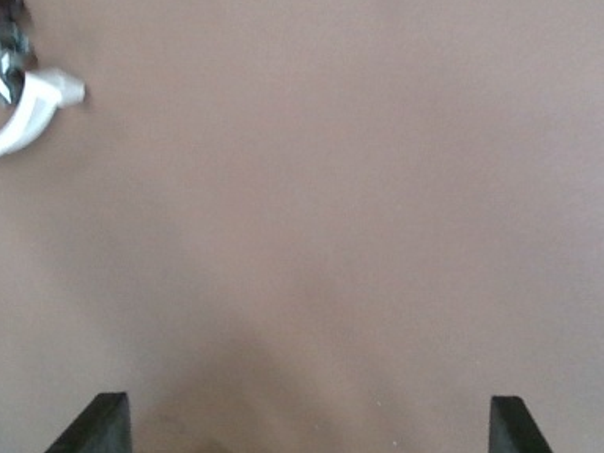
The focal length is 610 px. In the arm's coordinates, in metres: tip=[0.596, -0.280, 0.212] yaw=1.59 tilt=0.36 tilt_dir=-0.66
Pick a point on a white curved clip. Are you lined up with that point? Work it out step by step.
White curved clip: at (51, 90)
Going straight down, the gripper lands at: (413, 174)
Gap right in the picture ≈ -0.223 m
Gap up in the picture ≈ 0.048 m
Picture right, in the arm's axes = (cos(yaw), sin(yaw)) = (cos(1.59), sin(1.59)) = (-0.019, 1.000)
Picture up, in the arm's axes = (-sin(yaw), cos(yaw)) = (-1.000, -0.019)
Move = gap right × picture right + gap up × picture up = -0.223 × (-0.019, 1.000) + 0.048 × (-1.000, -0.019) = (-0.044, -0.224) m
Goal = tip + move = (0.596, -0.280) + (-0.044, -0.224) = (0.552, -0.504) m
Length of the move = √((-0.044)² + (-0.224)²) = 0.228 m
Lined up (within 0.02 m)? 0.228 ≥ 0.02, so no
